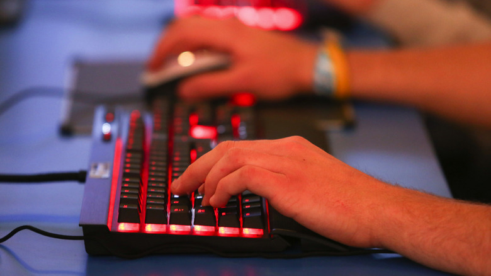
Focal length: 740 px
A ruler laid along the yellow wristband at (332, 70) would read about 2.8 inches.
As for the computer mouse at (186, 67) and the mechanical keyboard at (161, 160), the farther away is the computer mouse.
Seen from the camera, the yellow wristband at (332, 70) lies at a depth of 33.6 inches.
